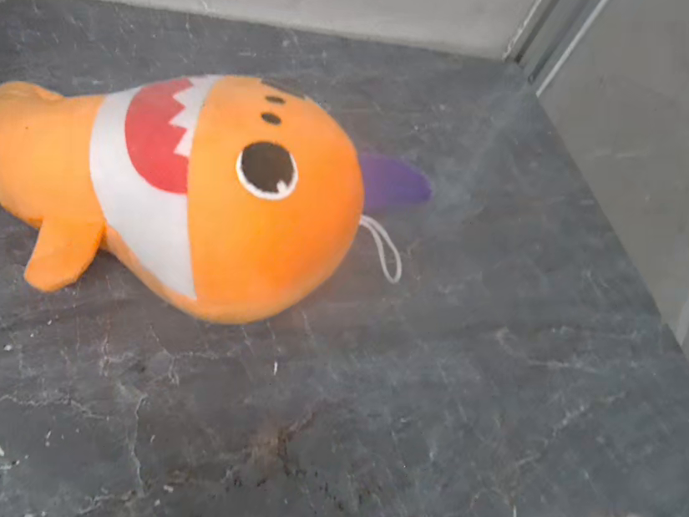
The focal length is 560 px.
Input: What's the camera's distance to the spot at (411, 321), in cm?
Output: About 32.8 cm.
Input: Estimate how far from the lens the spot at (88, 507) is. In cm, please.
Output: About 20.4 cm.
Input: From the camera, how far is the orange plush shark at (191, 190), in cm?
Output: About 21.1 cm.
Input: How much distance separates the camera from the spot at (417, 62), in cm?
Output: About 50.5 cm.
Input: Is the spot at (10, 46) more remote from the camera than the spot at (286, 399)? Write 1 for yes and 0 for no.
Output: 1
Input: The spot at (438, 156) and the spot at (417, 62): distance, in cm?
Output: About 11.0 cm.
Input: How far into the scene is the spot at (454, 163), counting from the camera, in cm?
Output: About 43.6 cm.
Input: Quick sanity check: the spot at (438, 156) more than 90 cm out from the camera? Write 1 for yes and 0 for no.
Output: 0
